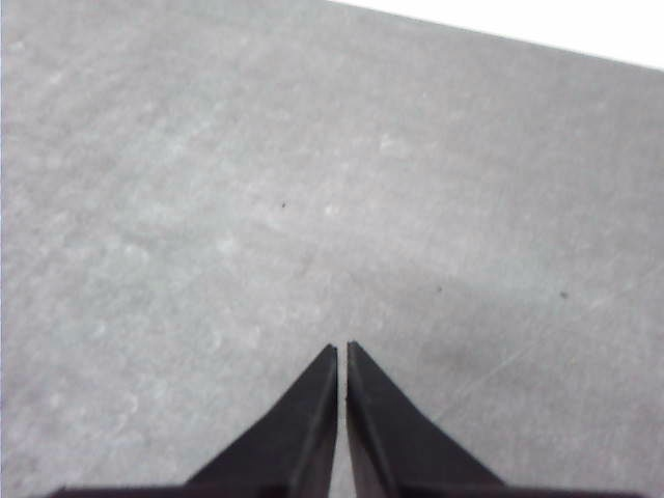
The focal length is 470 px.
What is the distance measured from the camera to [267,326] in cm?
33.2

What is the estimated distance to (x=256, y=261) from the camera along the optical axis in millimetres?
361

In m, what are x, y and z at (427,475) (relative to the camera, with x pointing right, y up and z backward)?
(0.013, -0.033, -0.069)

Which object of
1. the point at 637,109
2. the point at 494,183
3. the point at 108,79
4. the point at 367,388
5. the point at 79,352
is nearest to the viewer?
the point at 367,388

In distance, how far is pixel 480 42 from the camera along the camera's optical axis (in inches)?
19.83

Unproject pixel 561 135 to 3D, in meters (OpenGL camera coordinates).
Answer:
(0.200, 0.102, -0.428)

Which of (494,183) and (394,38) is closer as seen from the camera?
(494,183)

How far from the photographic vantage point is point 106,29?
0.529 meters

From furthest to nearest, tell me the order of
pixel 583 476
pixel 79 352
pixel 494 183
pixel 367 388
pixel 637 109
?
pixel 637 109 > pixel 494 183 > pixel 79 352 > pixel 583 476 > pixel 367 388

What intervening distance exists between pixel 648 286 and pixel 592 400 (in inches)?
4.07

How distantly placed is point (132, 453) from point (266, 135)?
27.9 centimetres

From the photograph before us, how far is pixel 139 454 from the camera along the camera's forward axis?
288 millimetres

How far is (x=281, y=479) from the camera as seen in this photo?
2.67 inches

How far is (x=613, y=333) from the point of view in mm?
325

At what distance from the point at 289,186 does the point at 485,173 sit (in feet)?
0.552

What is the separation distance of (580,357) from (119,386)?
307 mm

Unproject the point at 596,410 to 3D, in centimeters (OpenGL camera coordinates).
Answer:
(16.1, -10.3, -29.8)

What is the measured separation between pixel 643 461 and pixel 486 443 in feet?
0.307

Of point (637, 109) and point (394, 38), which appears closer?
point (637, 109)

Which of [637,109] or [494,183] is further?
[637,109]

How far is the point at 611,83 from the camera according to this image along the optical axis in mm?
464

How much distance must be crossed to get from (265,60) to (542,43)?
0.960 ft

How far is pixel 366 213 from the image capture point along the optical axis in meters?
0.384
